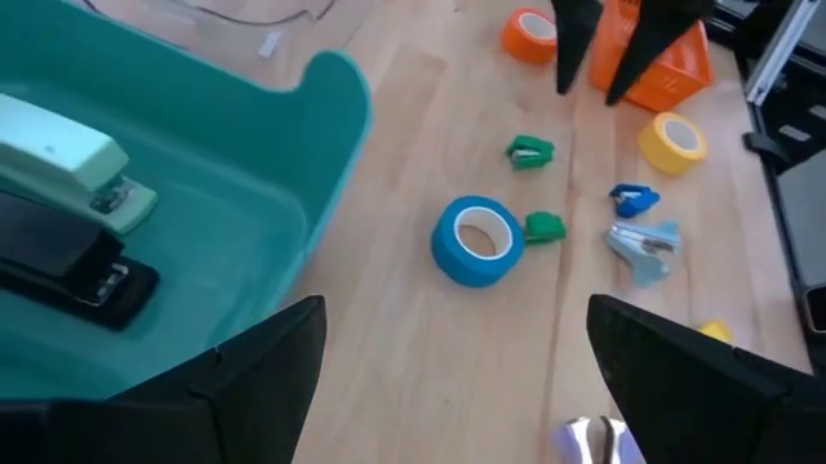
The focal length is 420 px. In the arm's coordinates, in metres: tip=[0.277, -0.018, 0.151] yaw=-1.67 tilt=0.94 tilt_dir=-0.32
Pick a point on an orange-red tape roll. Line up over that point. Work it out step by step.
Orange-red tape roll: pixel (531, 36)
Where the gripper would land: (358, 409)
Offset right in the picture ≈ 0.143 m
Offset up in the picture ≈ 0.357 m
Picture right, in the arm's axes = (cos(yaw), sin(yaw)) = (cos(-1.67), sin(-1.67)) = (-0.099, -0.995)
Picture up, in the arm's axes = (-sin(yaw), cos(yaw)) = (0.995, -0.099)
Move = offset right × picture right + offset up × picture up = 0.143 × (-0.099, -0.995) + 0.357 × (0.995, -0.099) = (0.341, -0.178) m
Target = tip + move = (0.277, -0.018) + (0.341, -0.178) = (0.618, -0.196) m
Distance to move = √(0.341² + (-0.178)²) = 0.385 m
Lined up before the move (within 0.02 m)? 0.385 ≥ 0.02, so no
